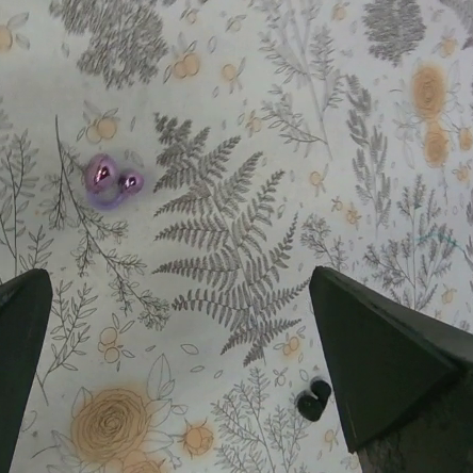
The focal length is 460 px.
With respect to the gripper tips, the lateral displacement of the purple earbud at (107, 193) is 36 millimeters to the left.
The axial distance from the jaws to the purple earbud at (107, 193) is 74 millimeters.
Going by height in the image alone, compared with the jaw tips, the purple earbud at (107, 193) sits higher.
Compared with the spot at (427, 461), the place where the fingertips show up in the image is higher.
